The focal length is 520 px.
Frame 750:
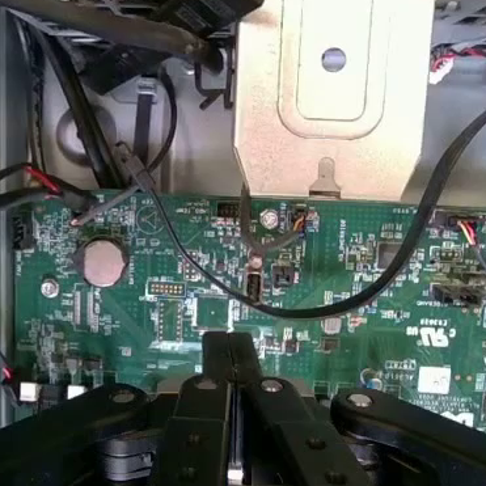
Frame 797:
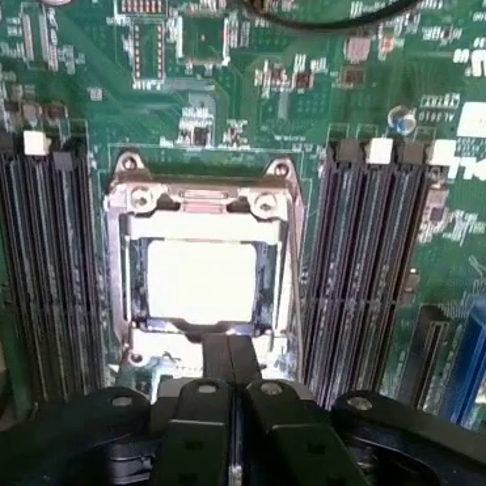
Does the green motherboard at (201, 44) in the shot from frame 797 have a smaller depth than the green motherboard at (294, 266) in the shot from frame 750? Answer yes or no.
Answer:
Yes
